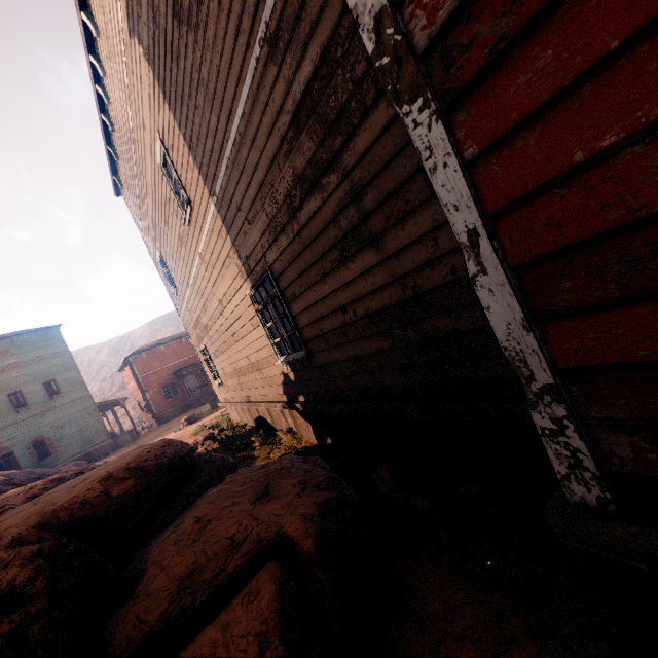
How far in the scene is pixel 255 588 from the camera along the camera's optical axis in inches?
81.5

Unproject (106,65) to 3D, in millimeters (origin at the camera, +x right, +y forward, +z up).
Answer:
(-5645, 8344, 6688)

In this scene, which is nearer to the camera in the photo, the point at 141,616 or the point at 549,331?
the point at 549,331

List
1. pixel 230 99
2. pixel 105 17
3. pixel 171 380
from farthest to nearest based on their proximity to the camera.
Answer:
1. pixel 171 380
2. pixel 105 17
3. pixel 230 99

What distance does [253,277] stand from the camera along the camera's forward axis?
230 inches

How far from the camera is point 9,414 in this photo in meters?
23.1

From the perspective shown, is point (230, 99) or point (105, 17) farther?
point (105, 17)

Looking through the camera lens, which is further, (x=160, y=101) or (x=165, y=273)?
(x=165, y=273)

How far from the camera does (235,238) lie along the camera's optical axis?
578 centimetres

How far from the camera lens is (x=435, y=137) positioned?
4.16 ft

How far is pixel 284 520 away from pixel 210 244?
597cm

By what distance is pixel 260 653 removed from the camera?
5.78 feet

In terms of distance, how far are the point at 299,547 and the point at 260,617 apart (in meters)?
0.58

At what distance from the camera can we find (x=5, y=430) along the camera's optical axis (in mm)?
22688

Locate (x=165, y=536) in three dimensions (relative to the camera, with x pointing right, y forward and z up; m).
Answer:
(-1.51, 3.03, -1.91)

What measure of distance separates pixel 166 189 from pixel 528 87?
908cm

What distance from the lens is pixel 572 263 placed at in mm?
1095

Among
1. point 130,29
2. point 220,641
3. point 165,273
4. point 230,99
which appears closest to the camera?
point 220,641

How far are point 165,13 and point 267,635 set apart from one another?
713cm

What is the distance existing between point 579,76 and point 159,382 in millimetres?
35699

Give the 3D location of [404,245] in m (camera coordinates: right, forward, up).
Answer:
(0.64, 2.80, 0.71)

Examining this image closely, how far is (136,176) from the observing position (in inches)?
413

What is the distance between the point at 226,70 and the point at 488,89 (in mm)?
4113
